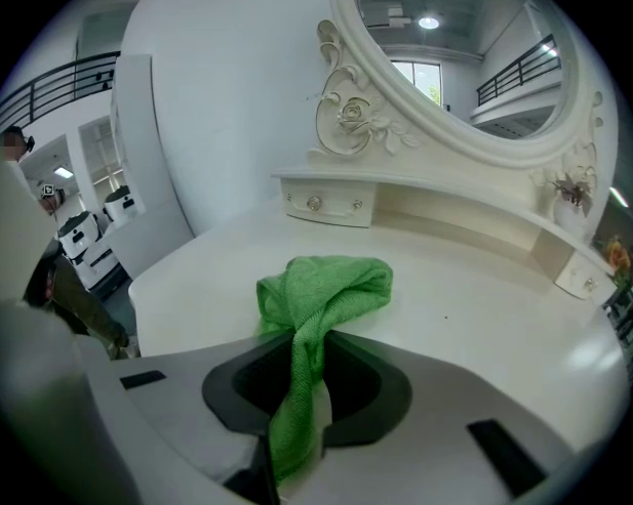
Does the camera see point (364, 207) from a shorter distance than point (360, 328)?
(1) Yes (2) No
(2) No
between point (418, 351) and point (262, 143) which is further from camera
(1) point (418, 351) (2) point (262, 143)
(2) point (262, 143)
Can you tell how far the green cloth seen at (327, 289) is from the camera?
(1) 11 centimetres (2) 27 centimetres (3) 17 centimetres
(1) 11 centimetres
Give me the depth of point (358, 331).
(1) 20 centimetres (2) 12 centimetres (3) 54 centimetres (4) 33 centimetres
(2) 12 centimetres
